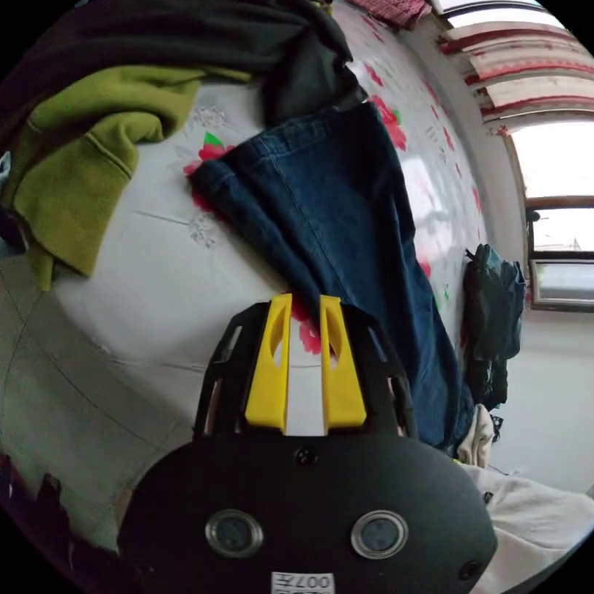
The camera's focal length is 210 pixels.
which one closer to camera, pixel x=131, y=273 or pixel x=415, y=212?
Pixel x=131, y=273
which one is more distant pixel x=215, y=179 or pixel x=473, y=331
Pixel x=473, y=331
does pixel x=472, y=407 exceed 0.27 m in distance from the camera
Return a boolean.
True
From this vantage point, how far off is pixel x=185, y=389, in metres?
~0.139 m
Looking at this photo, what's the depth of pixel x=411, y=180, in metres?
~0.337 m
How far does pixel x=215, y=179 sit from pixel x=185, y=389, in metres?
~0.163 m
